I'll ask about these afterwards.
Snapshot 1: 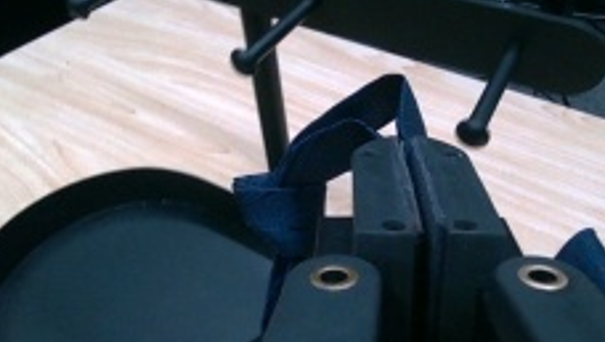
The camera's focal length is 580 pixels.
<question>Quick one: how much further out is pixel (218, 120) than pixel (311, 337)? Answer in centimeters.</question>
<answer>38.9</answer>
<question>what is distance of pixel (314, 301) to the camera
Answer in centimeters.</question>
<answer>6.8</answer>
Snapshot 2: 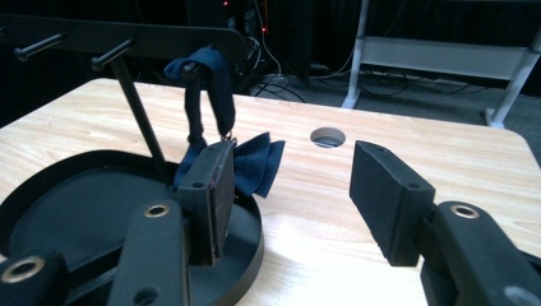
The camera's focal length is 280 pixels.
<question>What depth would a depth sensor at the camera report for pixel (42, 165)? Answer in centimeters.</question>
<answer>39.6</answer>
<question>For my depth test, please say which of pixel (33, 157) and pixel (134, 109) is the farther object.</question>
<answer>pixel (33, 157)</answer>
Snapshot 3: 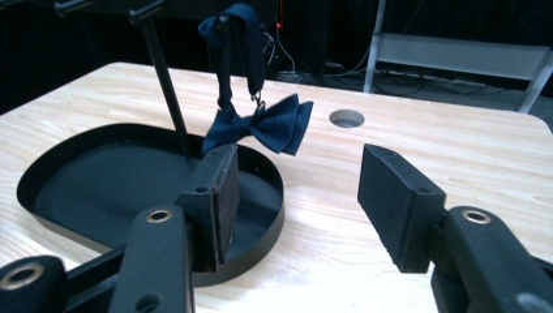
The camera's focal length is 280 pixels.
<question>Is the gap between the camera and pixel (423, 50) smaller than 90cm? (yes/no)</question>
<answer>no</answer>
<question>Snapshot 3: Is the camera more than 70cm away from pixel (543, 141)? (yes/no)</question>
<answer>no</answer>
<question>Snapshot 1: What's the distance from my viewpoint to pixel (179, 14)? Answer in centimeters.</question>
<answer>58.6</answer>
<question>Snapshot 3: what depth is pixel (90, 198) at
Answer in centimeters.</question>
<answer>31.0</answer>
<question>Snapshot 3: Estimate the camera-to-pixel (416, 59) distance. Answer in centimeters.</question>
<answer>144.7</answer>
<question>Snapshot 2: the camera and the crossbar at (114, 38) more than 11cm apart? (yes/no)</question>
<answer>yes</answer>
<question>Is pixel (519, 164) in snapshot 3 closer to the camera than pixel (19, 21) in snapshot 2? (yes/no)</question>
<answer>no</answer>
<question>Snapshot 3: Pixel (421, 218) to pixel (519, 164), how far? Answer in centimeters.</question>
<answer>33.8</answer>
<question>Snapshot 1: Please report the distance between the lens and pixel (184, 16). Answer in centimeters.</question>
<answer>58.2</answer>
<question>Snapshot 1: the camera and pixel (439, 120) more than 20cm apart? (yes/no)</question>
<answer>yes</answer>
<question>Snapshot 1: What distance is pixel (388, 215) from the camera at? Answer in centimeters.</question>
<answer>8.2</answer>
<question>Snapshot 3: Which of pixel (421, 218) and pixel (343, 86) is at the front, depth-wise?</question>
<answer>pixel (421, 218)</answer>
